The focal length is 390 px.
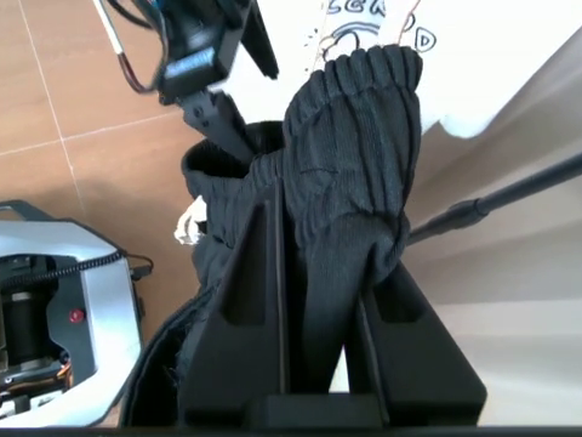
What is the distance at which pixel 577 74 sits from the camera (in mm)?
580

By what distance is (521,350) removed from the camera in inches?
33.31

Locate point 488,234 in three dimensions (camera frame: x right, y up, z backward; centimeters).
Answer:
(44.3, -3.7, -89.1)

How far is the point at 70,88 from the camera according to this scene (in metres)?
1.261

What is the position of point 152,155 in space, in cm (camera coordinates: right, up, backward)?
(-46.2, 20.7, -127.6)

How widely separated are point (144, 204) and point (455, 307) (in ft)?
3.103

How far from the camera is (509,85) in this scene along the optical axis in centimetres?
57.1

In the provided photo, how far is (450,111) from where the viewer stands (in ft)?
2.171

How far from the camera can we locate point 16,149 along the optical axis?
1.156m

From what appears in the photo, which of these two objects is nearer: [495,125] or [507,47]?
[507,47]

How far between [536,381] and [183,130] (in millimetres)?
1208

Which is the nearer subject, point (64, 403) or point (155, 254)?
point (64, 403)

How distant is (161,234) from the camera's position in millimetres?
1212

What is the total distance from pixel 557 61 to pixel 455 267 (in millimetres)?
533

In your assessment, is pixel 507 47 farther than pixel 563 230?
No

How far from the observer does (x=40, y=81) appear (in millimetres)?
1235

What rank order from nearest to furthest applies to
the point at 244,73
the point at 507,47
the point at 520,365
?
the point at 507,47, the point at 244,73, the point at 520,365

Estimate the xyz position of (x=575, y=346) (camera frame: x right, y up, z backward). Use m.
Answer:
(0.519, -0.234, -0.721)

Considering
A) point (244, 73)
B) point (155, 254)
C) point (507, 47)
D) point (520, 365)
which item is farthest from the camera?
point (155, 254)

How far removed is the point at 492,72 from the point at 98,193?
1.097m

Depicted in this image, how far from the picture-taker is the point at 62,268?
0.862 metres

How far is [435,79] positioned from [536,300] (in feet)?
1.539

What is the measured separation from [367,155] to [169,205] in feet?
4.019
